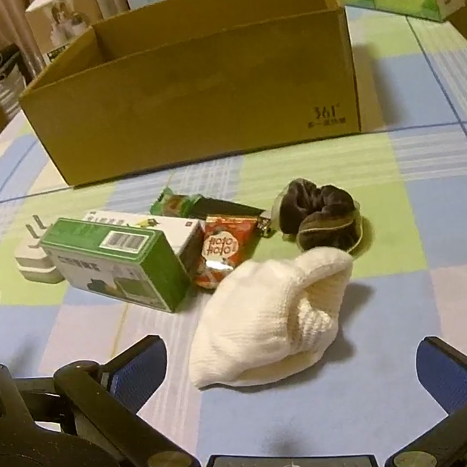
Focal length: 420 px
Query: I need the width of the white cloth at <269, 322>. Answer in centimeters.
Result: 9.2cm.
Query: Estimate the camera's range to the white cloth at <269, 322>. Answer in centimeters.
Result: 21.2cm.
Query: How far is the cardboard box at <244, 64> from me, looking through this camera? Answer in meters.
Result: 0.336m.
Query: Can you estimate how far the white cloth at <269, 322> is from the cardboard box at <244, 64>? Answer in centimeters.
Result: 23.1cm.
